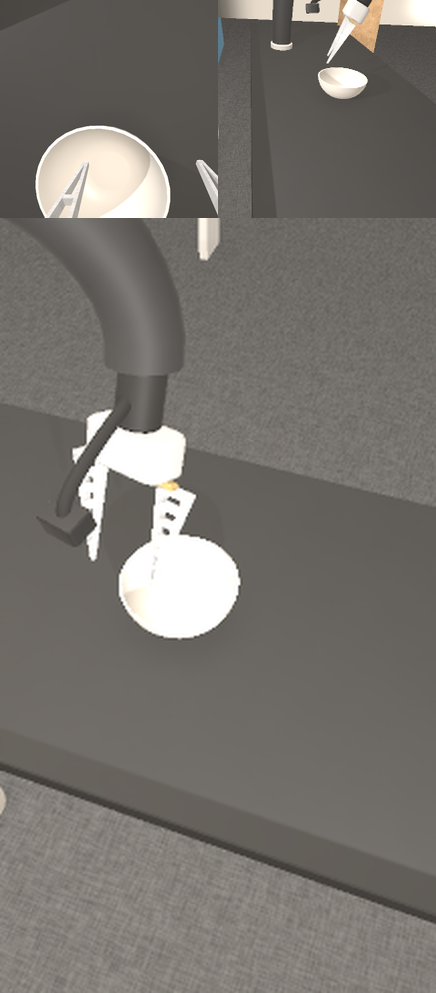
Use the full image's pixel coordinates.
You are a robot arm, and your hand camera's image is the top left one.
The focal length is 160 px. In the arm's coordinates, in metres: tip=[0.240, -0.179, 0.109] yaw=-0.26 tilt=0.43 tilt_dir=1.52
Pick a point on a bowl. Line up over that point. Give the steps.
Bowl: pixel (111, 185)
Going straight down, the gripper lands at: (142, 144)
Offset right in the picture: about -0.042 m
Offset up in the picture: about -0.068 m
Picture right, in the arm's axes = (cos(yaw), sin(yaw)) = (cos(-0.26), sin(-0.26)) = (0.966, -0.257)
Picture up, in the arm's axes = (-sin(yaw), cos(yaw)) = (0.257, 0.966)
Move = offset right * picture right + offset up * picture up = -0.042 * (0.966, -0.257) + (-0.068) * (0.257, 0.966) = (-0.058, -0.055) m
New position = tip + move = (0.240, -0.179) + (-0.058, -0.055) = (0.182, -0.234) m
Distance to move = sqrt((-0.058)^2 + (-0.055)^2) = 0.080 m
Lined up before moving (within 0.02 m)? 0.080 >= 0.02, so no
